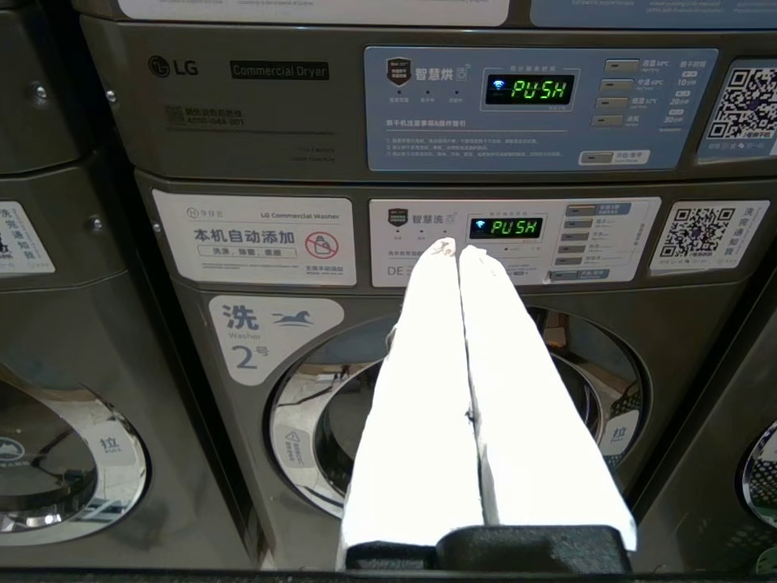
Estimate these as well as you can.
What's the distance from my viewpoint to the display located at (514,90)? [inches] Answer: Somewhere near 16.7 in.
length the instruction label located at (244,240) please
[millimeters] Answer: Best guess, 184 mm.
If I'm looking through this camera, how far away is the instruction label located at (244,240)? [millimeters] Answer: Roughly 515 mm.
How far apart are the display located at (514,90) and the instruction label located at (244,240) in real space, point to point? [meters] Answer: Just about 0.283 m.
